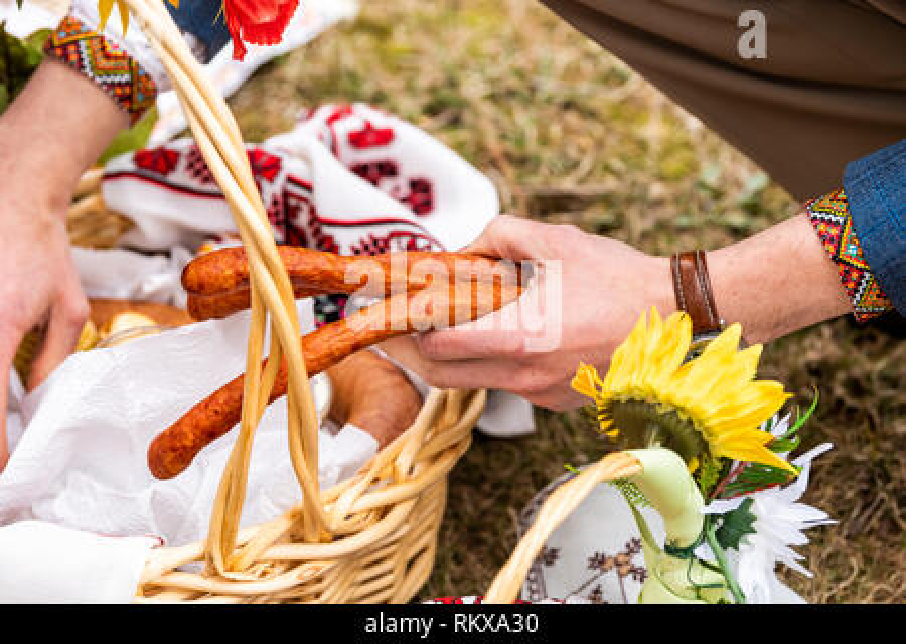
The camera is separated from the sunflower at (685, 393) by 82.4cm.
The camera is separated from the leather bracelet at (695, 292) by 100.5cm.
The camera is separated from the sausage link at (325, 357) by 95.3cm.
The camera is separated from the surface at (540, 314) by 99.4cm.
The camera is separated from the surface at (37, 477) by 107.9cm.
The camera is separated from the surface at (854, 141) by 123.7cm.
